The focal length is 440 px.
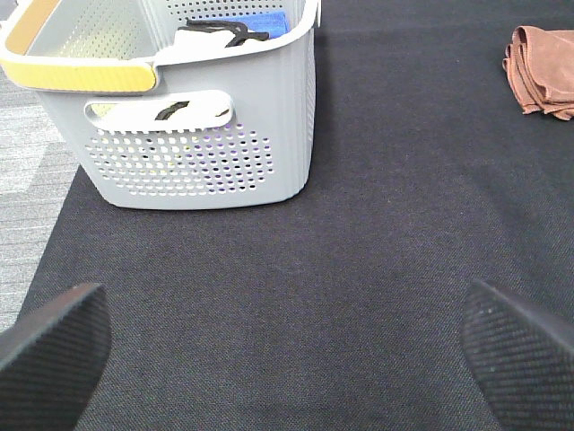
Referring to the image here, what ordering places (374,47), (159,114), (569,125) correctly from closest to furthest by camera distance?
(159,114) < (569,125) < (374,47)

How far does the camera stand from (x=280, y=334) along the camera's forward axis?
37.4cm

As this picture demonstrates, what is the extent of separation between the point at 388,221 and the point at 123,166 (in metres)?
0.261

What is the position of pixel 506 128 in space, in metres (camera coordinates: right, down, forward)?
(0.254, -0.077, 0.513)

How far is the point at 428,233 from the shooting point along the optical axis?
1.399 feet

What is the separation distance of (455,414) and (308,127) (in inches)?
10.68

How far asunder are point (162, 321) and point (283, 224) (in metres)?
0.146

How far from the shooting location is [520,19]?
65.1cm

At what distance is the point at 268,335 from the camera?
0.374 m

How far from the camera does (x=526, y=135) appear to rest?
19.81 inches

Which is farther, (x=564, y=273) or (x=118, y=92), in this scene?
(x=564, y=273)

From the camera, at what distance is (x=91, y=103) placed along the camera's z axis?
0.353 m

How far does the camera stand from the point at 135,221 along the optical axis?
0.469m

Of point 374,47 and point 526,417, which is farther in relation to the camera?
point 374,47

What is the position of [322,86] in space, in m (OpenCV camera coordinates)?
(0.049, -0.145, 0.589)

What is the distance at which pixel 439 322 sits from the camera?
1.214ft

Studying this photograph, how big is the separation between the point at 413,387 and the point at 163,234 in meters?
0.271

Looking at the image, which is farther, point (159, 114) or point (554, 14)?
point (554, 14)

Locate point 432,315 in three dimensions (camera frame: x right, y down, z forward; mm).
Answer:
(124, 101, 374)

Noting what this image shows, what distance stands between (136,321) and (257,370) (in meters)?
0.119

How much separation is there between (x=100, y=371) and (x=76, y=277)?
14.14 inches

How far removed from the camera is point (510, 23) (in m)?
0.647

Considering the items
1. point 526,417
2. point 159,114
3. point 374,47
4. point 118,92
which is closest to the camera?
point 526,417
